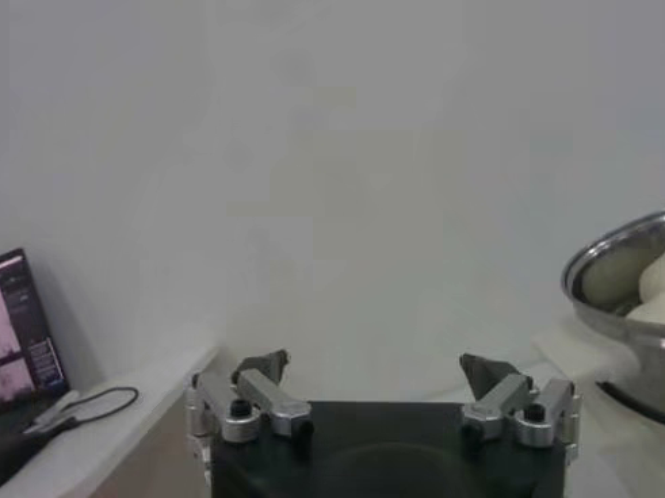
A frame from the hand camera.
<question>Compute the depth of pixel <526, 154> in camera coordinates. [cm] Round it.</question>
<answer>Approximately 63 cm.</answer>
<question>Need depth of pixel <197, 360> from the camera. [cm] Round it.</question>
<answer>That's 68 cm.</answer>
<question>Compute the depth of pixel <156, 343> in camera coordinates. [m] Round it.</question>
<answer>0.75 m.</answer>
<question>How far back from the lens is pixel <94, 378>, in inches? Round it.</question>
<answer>Roughly 30 in from the viewpoint.</answer>
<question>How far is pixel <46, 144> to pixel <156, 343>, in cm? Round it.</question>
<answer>Estimated: 36 cm.</answer>
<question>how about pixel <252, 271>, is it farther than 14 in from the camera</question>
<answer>Yes</answer>
